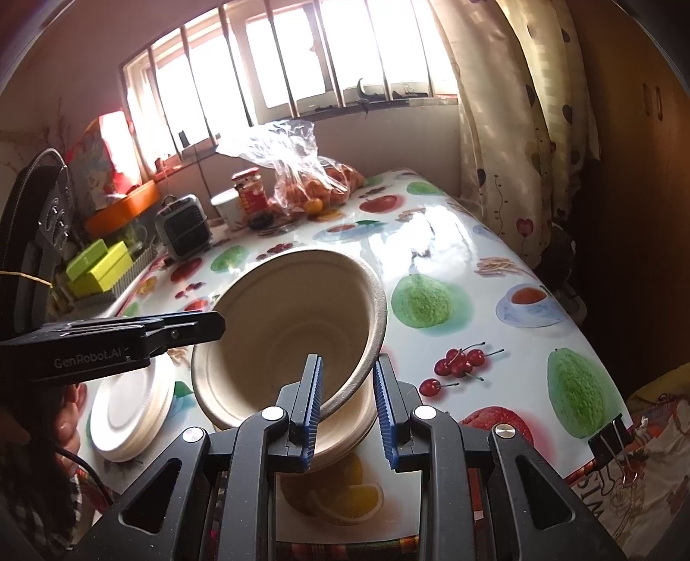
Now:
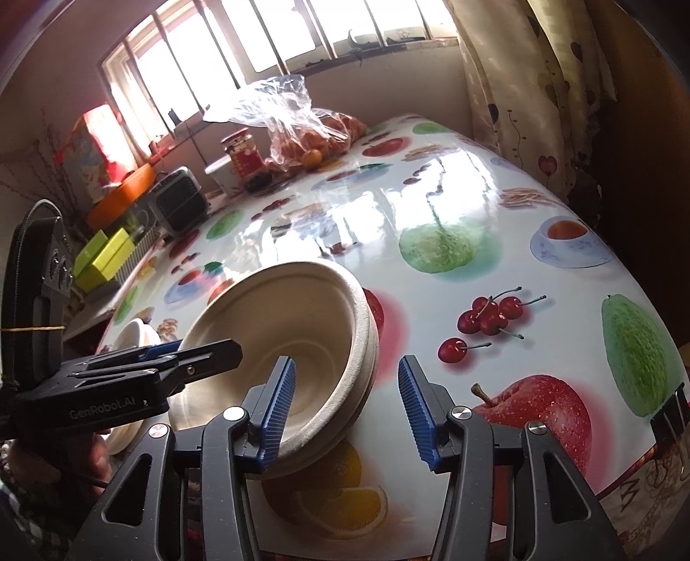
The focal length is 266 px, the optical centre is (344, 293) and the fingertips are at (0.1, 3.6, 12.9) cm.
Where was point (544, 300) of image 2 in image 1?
[502, 352]
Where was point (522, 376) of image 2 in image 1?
[481, 407]
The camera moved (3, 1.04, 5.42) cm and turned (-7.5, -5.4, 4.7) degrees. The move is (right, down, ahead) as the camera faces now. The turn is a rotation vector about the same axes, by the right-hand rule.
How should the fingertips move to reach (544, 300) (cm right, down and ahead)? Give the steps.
Same point in image 1: (502, 352)
Lens distortion: too large to triangulate
Estimated depth ≈ 14.4 cm
Right of the camera ≈ 13.7 cm
Down from the camera ≈ 0.5 cm
Offset = (right, down, depth) − fingertips = (13.7, 0.5, 14.4) − (0.1, 3.6, 12.9) = (13.6, -3.1, 1.5) cm
Between the fingers? no
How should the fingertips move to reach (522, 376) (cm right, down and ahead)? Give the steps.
Same point in image 1: (481, 407)
Lens distortion: too large to triangulate
Estimated depth ≈ 12.3 cm
Right of the camera ≈ 10.3 cm
Down from the camera ≈ 4.8 cm
Offset = (right, down, depth) − fingertips = (10.3, 4.8, 12.3) − (0.1, 3.6, 12.9) = (10.2, 1.2, -0.6) cm
Between the fingers? no
